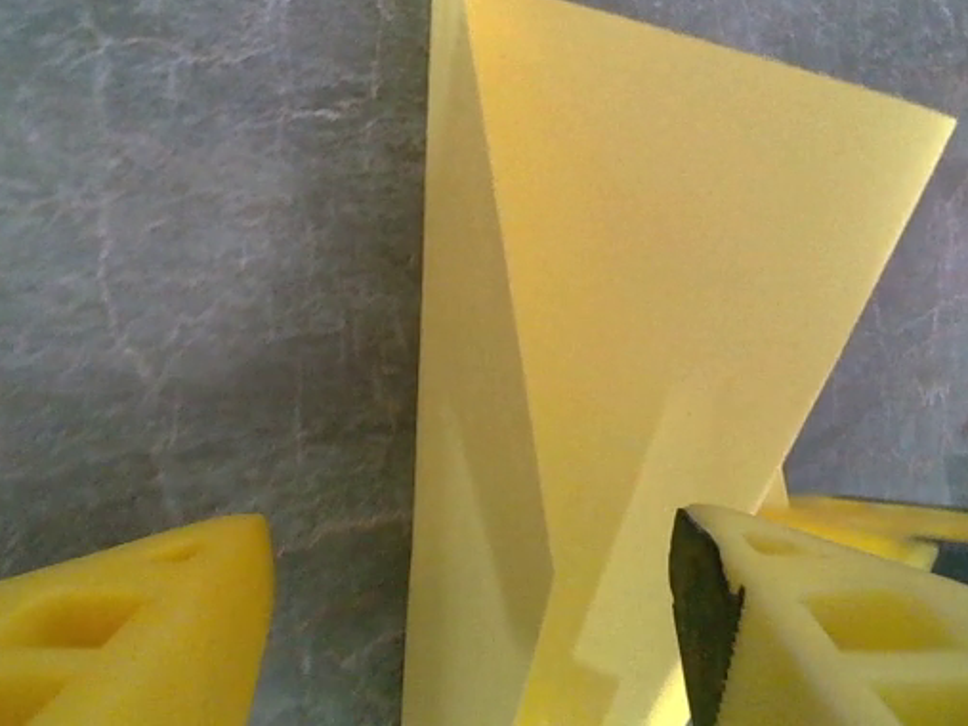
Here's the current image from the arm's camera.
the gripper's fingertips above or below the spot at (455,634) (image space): Above.
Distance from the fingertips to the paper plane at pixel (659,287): 8.7 cm.
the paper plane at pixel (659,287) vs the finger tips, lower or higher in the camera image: Higher.
